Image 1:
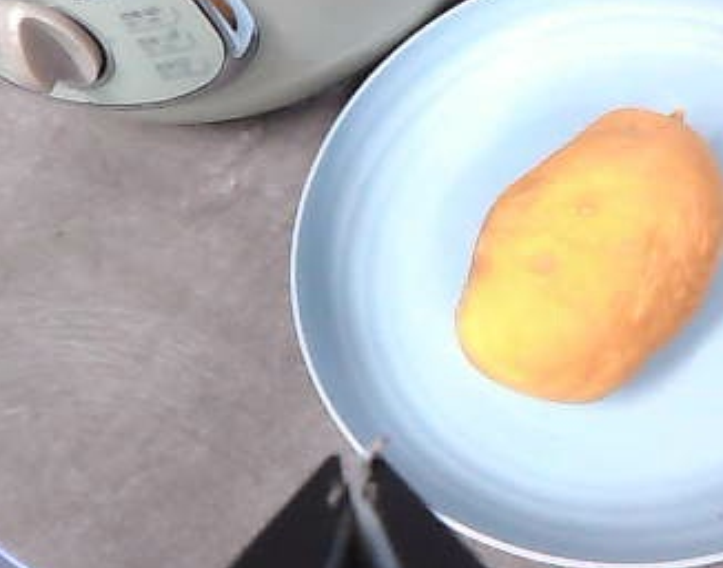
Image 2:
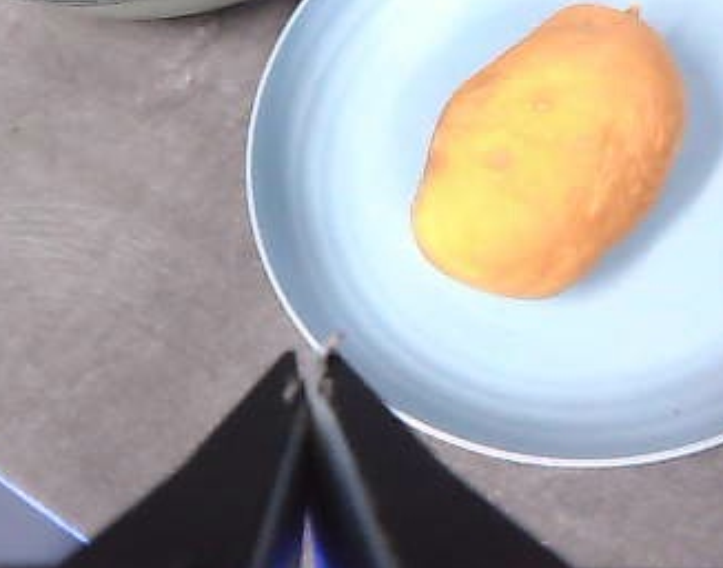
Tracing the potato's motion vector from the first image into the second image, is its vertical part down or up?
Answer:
up
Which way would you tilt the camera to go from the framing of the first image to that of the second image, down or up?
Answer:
down
